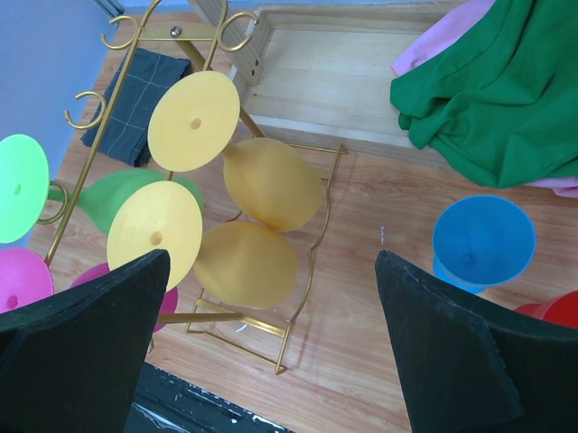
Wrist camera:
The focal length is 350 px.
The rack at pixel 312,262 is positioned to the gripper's right.
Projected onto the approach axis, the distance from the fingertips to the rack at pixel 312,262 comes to 0.207 m.
